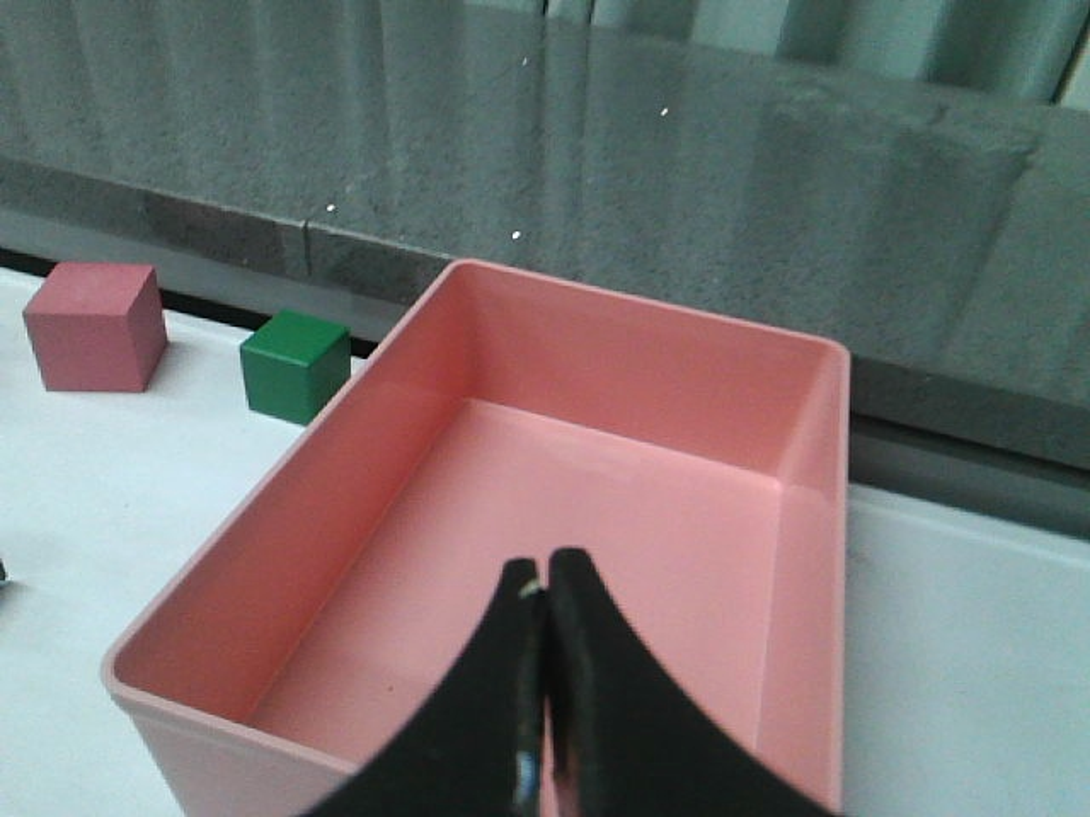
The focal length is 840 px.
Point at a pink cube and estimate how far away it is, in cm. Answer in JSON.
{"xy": [96, 327], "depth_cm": 51.3}
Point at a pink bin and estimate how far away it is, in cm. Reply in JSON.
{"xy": [535, 416], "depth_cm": 55.1}
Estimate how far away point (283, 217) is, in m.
0.548
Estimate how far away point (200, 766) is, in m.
0.285
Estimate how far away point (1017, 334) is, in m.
0.522
